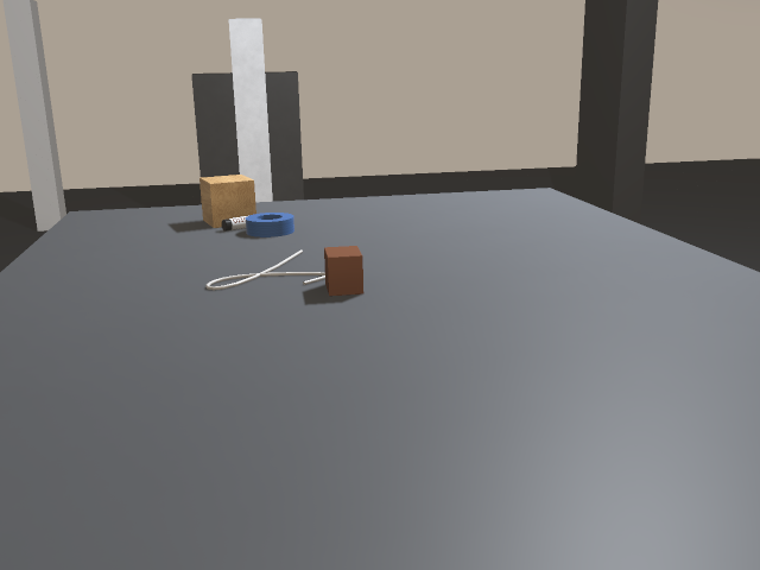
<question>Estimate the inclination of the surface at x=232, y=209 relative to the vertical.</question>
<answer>roughly 0°</answer>
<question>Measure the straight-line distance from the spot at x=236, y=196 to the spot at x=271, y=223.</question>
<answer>roughly 9.2 centimetres</answer>
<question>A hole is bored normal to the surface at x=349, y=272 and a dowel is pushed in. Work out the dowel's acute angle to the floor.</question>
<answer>roughly 0°</answer>
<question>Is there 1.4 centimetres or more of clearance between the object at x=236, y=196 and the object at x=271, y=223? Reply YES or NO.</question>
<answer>YES</answer>
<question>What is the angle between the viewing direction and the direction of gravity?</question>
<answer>roughly 73°</answer>
